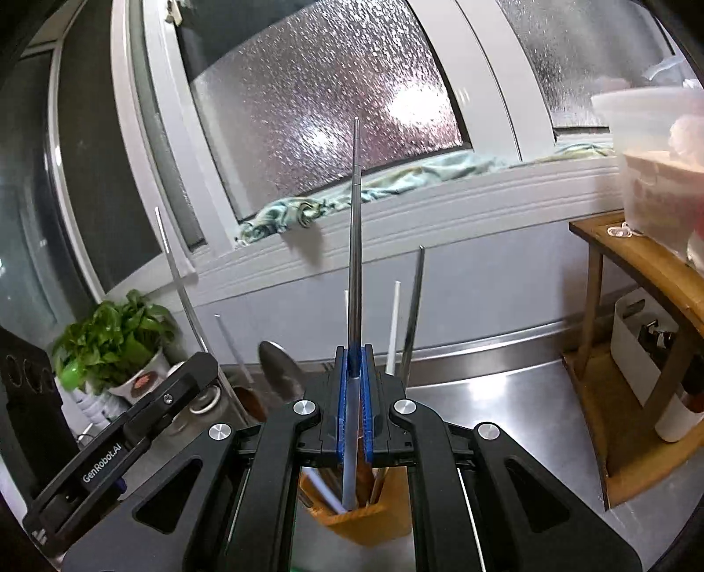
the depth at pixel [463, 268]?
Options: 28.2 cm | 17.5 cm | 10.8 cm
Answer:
28.2 cm
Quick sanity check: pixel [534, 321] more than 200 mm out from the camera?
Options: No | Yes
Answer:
Yes
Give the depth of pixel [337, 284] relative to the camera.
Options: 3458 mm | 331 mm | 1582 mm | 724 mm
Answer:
331 mm
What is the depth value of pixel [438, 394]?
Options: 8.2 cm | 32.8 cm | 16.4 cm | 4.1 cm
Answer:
32.8 cm
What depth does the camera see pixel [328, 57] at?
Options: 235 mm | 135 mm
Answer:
235 mm
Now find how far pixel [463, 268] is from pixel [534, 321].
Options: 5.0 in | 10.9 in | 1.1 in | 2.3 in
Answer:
5.0 in
